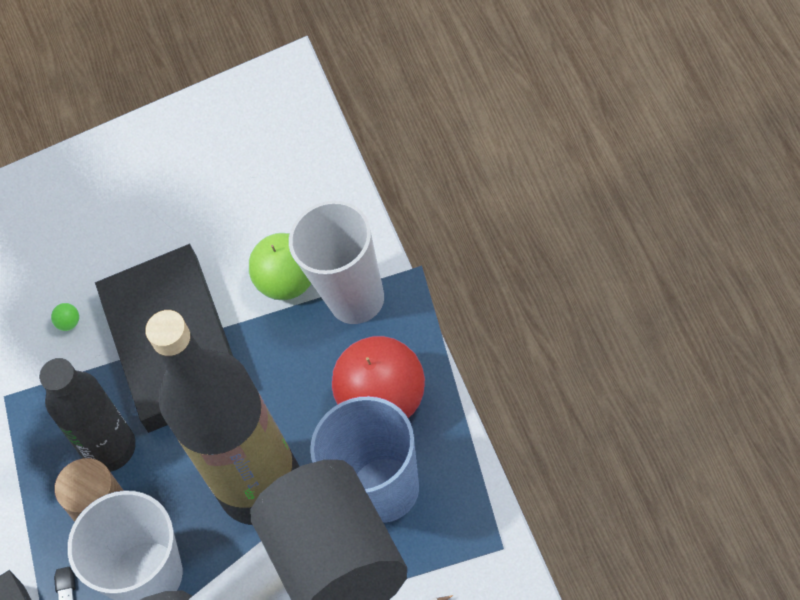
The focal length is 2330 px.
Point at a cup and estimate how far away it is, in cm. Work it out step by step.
Location: (372, 451)
Edge pixels: (328, 411), (418, 488)
Size in pixels = √((418 − 328)² + (488 − 411)²) = 118 px
Actual size ≈ 10.3 cm
Depth = focal length × actual size / size in pixels = 2330 × 10.3 / 118 = 203.4 cm
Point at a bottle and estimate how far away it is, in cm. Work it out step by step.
Location: (86, 414)
Edge pixels: (62, 430), (108, 397)
Size in pixels = √((108 − 62)² + (430 − 397)²) = 57 px
Actual size ≈ 4.8 cm
Depth = focal length × actual size / size in pixels = 2330 × 4.8 / 57 = 196.2 cm
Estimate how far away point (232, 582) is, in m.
1.60
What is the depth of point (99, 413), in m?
1.98
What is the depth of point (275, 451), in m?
1.93
